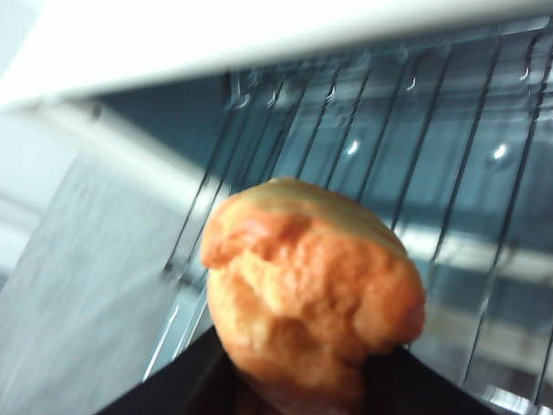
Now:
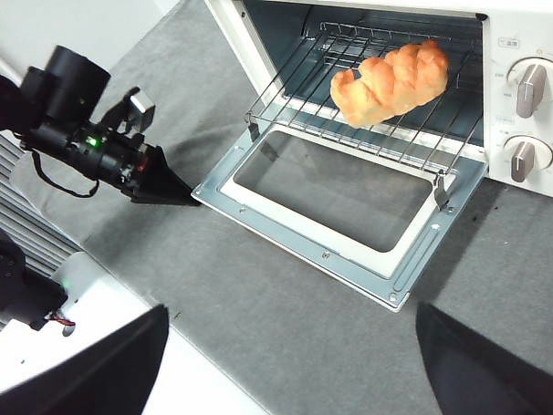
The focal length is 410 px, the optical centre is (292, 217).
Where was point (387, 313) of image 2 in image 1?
out of view
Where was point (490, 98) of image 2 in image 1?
out of view
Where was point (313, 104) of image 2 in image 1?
hidden
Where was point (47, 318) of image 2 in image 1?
out of view
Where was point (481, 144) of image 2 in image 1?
out of view
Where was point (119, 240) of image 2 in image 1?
out of view
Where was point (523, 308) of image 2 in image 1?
out of view
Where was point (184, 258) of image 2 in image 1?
out of view
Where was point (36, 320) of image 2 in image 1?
out of view
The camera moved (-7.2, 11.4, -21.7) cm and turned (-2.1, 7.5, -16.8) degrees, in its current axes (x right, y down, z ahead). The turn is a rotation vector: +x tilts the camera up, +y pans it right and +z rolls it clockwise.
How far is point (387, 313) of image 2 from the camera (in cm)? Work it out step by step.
Same point in image 1: out of view, so can't triangulate
Depth ≈ 38.4 cm
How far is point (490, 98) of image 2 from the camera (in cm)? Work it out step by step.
Same point in image 1: out of view, so can't triangulate
Depth ≈ 30.9 cm
